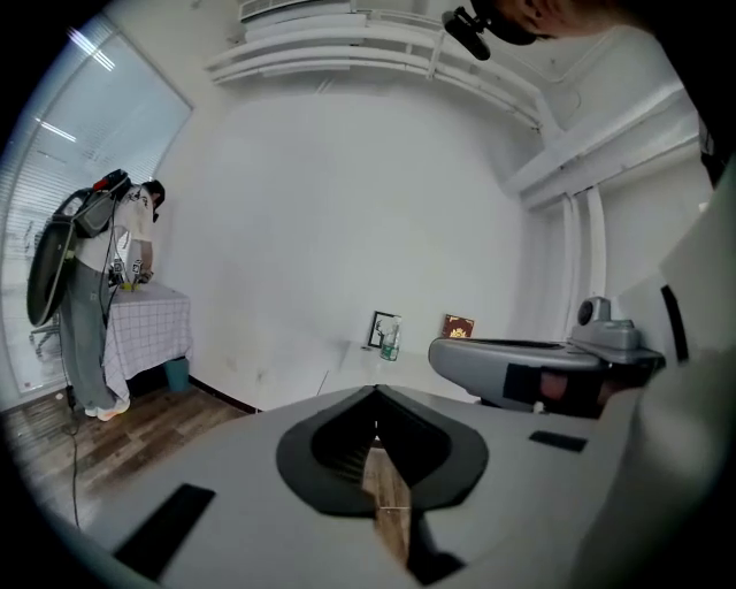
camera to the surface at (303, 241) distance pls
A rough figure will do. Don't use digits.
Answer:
ninety-six centimetres
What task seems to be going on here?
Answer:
The person on the left seems to be handling something at the table with the checked cloth.
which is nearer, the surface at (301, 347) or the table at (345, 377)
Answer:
the table at (345, 377)
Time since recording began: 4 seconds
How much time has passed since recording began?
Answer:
4 seconds have passed since recording began.
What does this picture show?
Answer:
It is a fisheye view of a white-walled room from a gripper's camera, with a person wearing bulky gear standing at a cloth-covered table on the left.
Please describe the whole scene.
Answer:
A wide fisheye view shows a room with white walls, white pipes near the ceiling and a wood-look floor. On the left, a person with gear on their back leans over a table with a checked cloth, near a window with blinds. Grey and black equipment fills the foreground, and part of another person's head shows at the top right.
